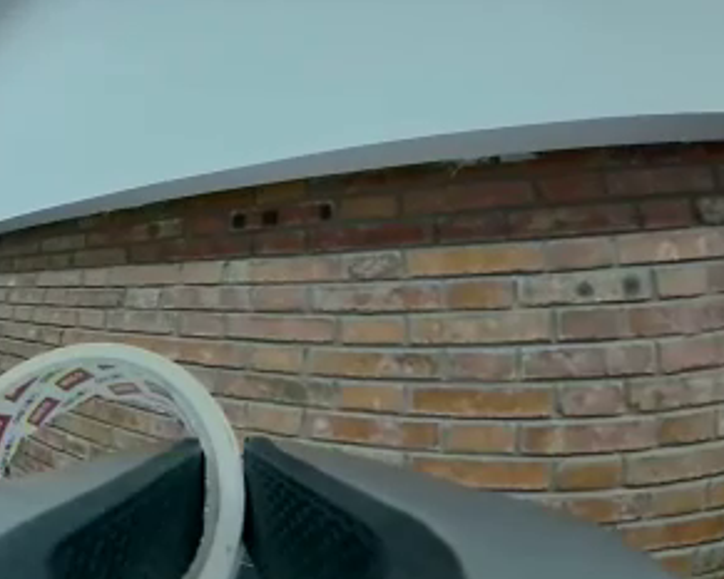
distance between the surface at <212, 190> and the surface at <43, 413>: 75.2 centimeters.
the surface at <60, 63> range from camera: 88.2 centimeters.
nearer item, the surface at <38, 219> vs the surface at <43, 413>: The surface at <43, 413>.
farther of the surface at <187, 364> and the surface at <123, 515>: The surface at <187, 364>.
